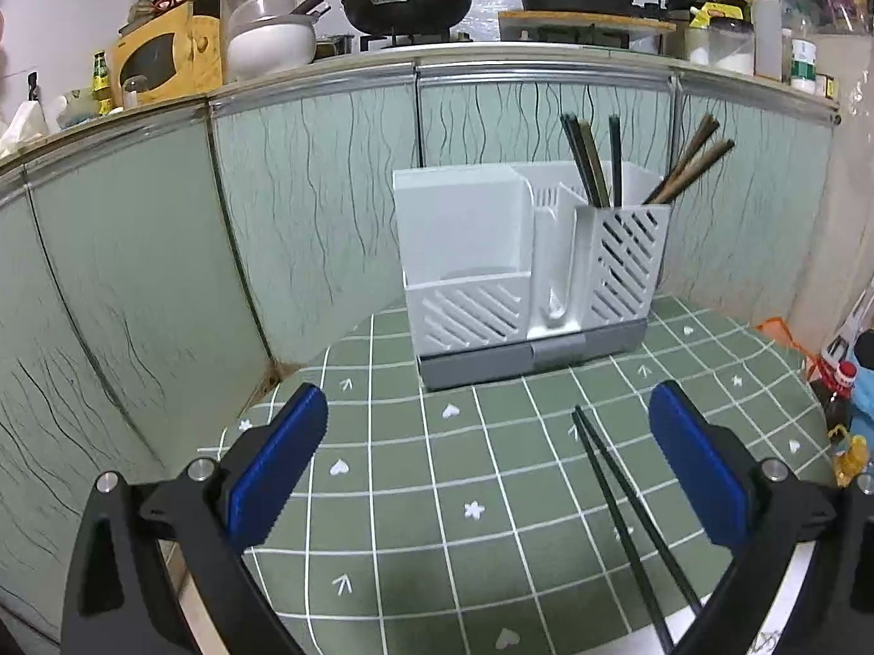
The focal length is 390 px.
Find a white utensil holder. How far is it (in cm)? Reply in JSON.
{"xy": [509, 256], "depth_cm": 32.5}
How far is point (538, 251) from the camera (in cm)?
32.2
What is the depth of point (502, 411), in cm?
32.6
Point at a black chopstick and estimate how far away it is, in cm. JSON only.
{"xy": [643, 583], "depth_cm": 18.2}
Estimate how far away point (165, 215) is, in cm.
52.3
